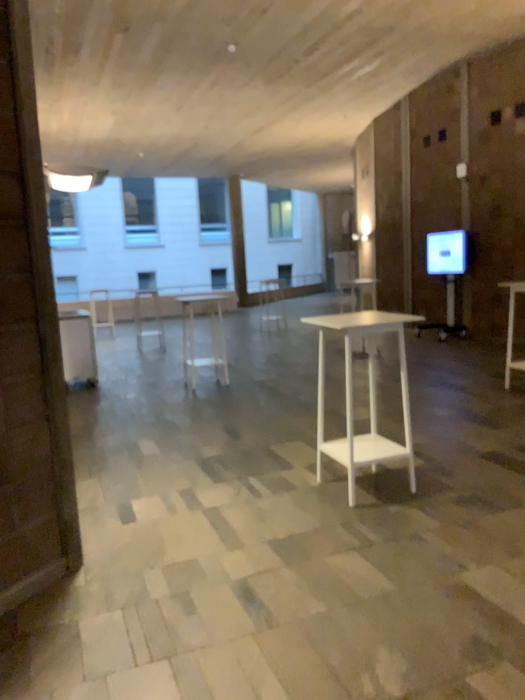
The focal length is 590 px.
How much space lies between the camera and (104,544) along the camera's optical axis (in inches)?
135

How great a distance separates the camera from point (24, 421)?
2.93 meters

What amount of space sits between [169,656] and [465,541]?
5.57 feet

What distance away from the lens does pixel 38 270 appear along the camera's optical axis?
2.90m

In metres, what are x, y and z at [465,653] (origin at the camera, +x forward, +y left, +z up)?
(2.29, -0.79, -1.21)

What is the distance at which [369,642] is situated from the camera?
2406 mm

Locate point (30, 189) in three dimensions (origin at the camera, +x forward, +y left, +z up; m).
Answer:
(2.88, 1.13, 0.75)

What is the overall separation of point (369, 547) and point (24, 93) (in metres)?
2.94

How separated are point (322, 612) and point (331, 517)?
40.0 inches

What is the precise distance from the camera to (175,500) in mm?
3996

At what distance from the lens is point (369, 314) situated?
13.1 feet

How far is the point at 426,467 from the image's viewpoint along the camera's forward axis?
14.2ft

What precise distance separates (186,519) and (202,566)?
0.60m

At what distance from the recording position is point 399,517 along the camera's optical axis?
357 centimetres

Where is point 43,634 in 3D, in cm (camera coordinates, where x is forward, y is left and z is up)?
(261, 97, -130)

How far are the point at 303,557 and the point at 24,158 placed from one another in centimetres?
248

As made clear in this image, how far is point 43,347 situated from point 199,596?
1.44 meters

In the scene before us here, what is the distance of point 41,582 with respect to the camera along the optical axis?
2.97 m
